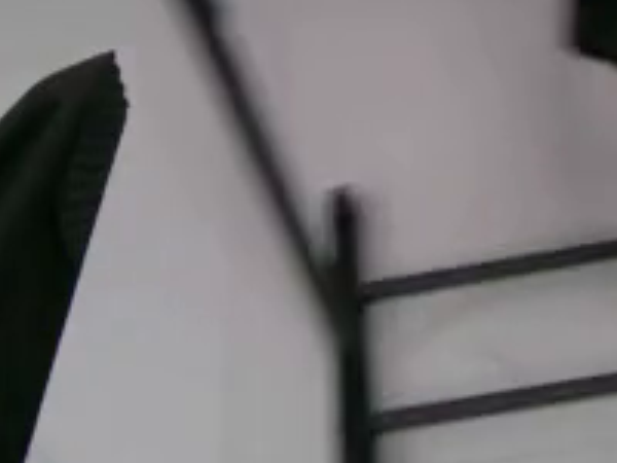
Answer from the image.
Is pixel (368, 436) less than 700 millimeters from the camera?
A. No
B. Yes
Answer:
A.
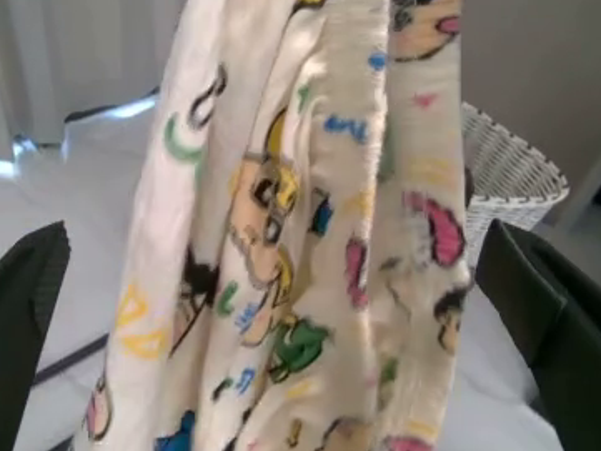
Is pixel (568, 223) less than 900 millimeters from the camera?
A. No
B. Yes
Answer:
A.
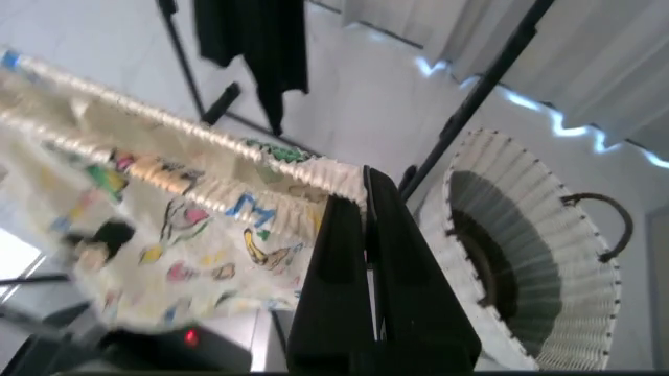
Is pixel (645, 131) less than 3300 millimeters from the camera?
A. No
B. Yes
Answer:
B.
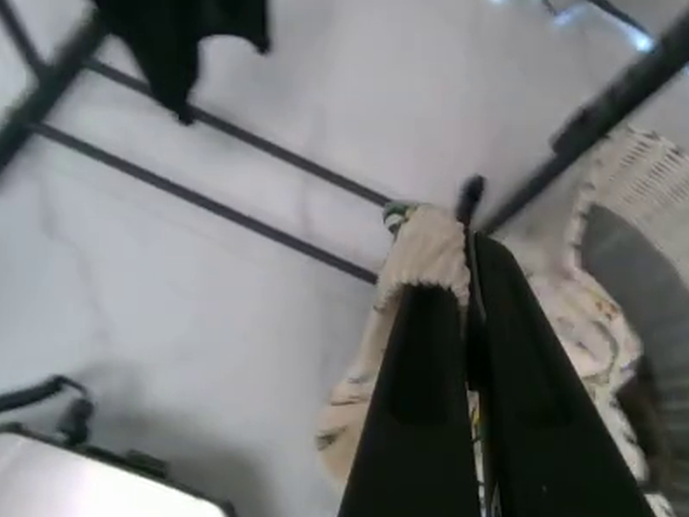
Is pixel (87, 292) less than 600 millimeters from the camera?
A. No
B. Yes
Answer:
A.
